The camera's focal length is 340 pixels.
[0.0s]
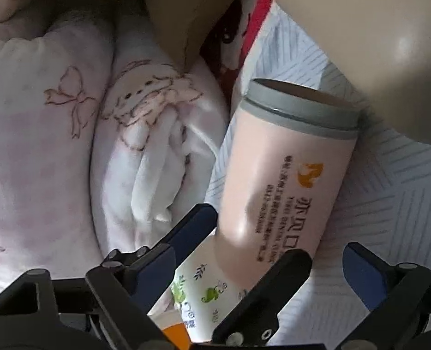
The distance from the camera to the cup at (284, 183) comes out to 15.0 cm.
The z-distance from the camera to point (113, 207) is 33.8 cm.
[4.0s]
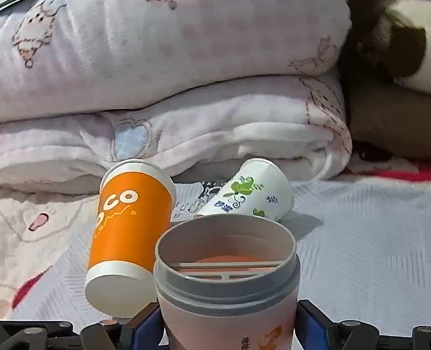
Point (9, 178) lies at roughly 48.3 cm from the camera.
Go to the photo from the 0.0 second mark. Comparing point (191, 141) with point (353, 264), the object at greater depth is point (191, 141).
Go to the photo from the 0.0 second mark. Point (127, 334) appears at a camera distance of 6.4 cm.
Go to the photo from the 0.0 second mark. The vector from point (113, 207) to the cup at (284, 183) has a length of 23.3 cm.
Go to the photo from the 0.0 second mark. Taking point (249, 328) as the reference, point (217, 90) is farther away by 20.4 cm.
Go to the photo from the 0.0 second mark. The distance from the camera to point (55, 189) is 31.8 cm.
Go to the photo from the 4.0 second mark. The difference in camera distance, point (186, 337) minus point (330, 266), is -16.8 cm.
